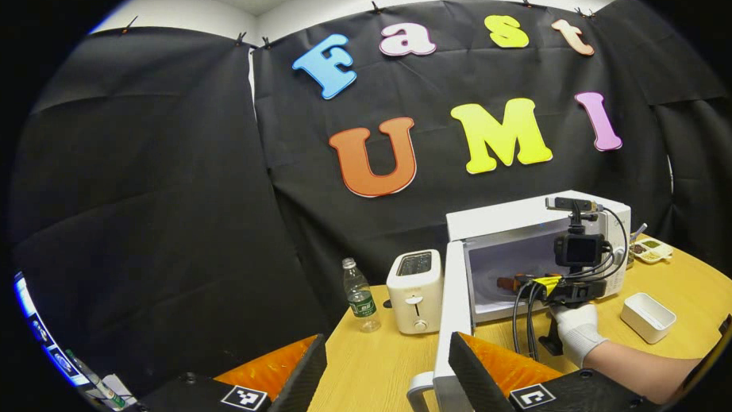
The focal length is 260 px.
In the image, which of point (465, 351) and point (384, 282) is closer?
point (465, 351)

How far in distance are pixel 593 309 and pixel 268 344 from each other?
90.0cm

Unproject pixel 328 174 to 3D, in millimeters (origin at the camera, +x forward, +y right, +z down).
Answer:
(880, -133, -127)

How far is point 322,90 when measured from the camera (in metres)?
0.870

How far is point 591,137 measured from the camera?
663 mm

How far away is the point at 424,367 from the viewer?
1.219 ft

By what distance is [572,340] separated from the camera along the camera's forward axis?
0.193 m

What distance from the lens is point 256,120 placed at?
33.43 inches

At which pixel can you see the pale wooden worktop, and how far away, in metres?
[371,406], 0.294 metres

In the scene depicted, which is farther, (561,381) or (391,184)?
(391,184)

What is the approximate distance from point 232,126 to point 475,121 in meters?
0.849

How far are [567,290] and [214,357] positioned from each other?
895 mm

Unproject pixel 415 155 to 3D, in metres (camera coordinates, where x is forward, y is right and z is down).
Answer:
(0.836, 0.165, -0.195)

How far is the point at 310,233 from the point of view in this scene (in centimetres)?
91.4

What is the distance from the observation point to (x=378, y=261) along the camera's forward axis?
2.857ft

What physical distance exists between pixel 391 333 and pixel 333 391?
0.711ft

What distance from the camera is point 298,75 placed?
34.55 inches

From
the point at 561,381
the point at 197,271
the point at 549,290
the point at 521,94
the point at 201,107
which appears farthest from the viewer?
the point at 521,94
